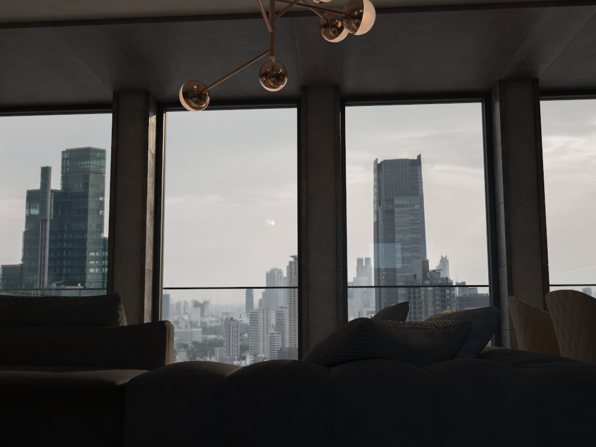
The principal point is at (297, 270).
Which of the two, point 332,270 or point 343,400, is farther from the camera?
point 332,270

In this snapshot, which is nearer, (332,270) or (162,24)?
(162,24)

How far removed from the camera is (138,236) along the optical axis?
5077mm

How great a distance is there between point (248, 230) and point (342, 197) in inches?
40.1

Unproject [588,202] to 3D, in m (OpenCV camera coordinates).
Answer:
(2.88, -0.68, 5.10)

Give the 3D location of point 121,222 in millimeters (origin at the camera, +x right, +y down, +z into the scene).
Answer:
(-1746, -476, 5098)

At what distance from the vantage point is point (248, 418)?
1.02m

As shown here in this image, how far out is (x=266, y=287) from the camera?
5.22 metres

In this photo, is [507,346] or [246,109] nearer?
[507,346]

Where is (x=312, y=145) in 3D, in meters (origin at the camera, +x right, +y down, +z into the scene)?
(0.14, -1.23, 5.06)

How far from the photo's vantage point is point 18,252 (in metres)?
5.42

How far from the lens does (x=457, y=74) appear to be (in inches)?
192

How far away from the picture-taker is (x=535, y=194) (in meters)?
4.88

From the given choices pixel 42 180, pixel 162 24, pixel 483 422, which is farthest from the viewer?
pixel 42 180

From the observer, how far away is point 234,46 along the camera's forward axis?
4.36m

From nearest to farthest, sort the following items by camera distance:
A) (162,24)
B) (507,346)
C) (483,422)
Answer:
(483,422) → (162,24) → (507,346)

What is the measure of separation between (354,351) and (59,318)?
78 centimetres

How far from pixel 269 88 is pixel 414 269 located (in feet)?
8.21

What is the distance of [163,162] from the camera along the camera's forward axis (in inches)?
213

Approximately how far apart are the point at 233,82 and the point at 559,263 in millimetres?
3657

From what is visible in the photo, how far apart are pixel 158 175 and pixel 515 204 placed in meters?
3.58

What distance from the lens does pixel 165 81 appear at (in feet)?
16.4

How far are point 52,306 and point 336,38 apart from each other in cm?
249
